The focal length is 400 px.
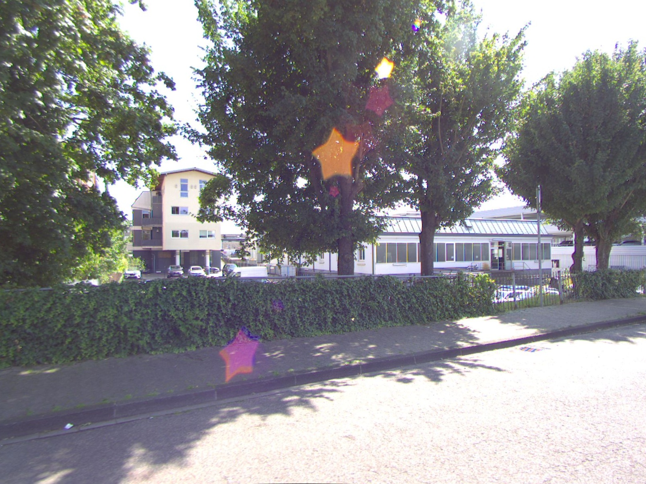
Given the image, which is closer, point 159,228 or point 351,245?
point 351,245

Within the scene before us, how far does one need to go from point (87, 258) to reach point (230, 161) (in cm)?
457

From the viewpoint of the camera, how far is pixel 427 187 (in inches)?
396

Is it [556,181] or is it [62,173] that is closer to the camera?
[62,173]

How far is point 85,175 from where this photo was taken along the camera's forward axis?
9.05 meters

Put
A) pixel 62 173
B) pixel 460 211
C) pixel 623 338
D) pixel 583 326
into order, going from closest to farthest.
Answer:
pixel 62 173, pixel 623 338, pixel 583 326, pixel 460 211

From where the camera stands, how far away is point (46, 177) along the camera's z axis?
5742 mm

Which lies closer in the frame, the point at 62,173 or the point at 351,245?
the point at 62,173

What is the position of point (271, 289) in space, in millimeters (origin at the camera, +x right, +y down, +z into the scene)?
(-901, 800, 6935)

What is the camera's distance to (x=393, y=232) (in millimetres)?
40632

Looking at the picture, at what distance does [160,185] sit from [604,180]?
6041 cm

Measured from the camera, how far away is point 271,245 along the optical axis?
11.2 metres

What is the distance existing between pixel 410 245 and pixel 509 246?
14.0 meters

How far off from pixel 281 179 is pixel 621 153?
9888 mm

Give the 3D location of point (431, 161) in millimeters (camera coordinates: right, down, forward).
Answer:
(2591, -1843, 9664)

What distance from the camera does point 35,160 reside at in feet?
18.6

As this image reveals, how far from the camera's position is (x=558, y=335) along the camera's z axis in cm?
762

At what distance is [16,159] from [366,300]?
6.24m

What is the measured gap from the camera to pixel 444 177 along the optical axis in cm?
1066

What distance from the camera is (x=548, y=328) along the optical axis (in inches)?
313

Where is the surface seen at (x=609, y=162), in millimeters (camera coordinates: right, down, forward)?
(8336, -2218, 12002)

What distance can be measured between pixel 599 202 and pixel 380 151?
7.65 meters

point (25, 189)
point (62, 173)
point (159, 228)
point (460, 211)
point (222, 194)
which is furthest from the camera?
point (159, 228)
